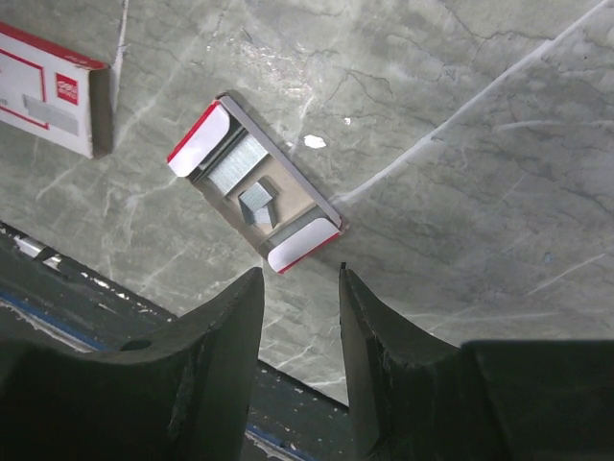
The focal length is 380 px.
Estimate depth: the spot at 353,201. Give it in centimeters.

Roughly 15.3 cm

Estimate the distance between the camera and the spot at 542,132. Give it in centimeters.

Roughly 12.2 cm

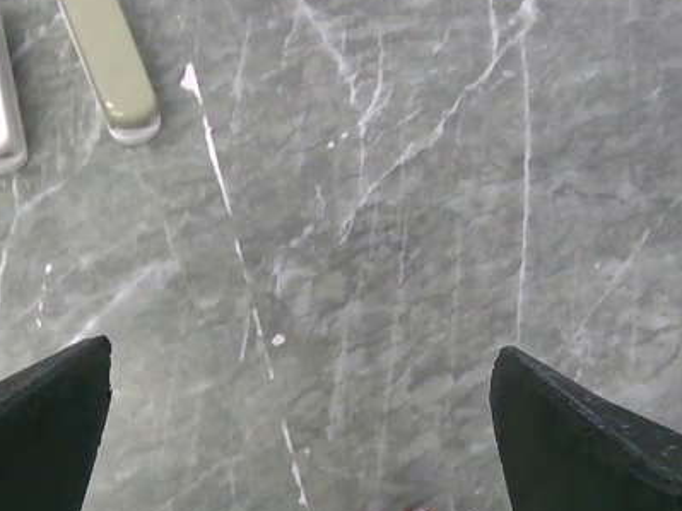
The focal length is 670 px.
Estimate depth: the spot at 376,217. Give it in centimeters.

Roughly 39.6 cm

Estimate the distance between the camera and the spot at 361,190. Give it in centimeters.

Roughly 39.9 cm

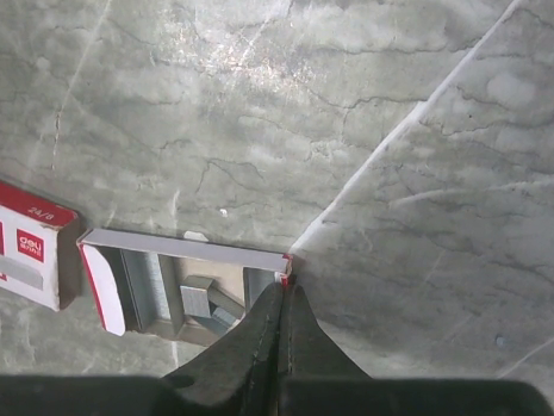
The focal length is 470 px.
Estimate depth: the spot at 517,5. Give it in centimeters.

Roughly 9.6 cm

Estimate the distance between the camera and the spot at 462,304. Give it in centimeters.

Roughly 13.3 cm

